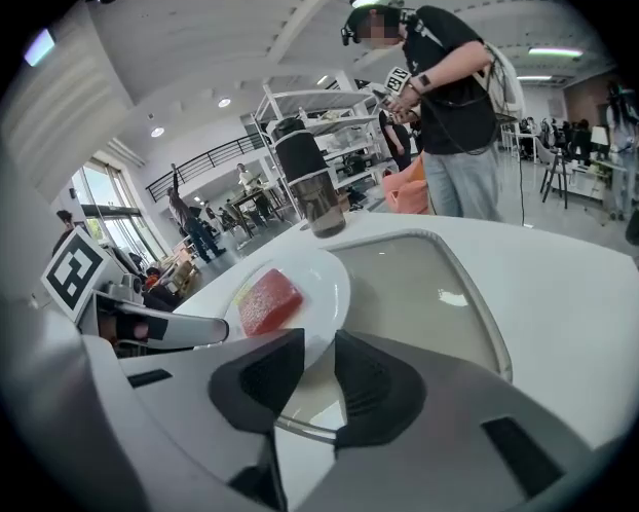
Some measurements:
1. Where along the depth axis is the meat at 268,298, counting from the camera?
Looks like 14.1 cm.
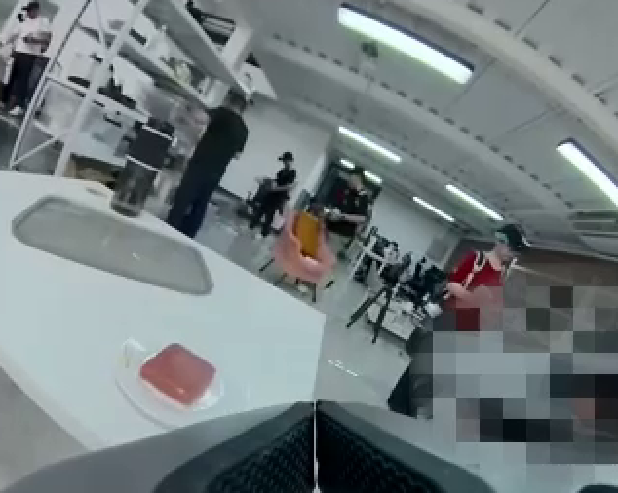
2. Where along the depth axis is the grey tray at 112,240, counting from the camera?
Looks like 51.2 cm.
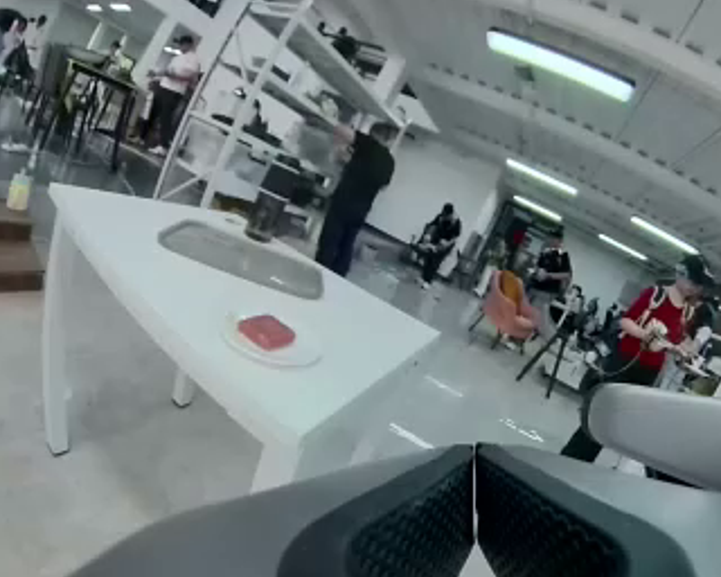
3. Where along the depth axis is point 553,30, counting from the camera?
Looks like 190.0 cm.
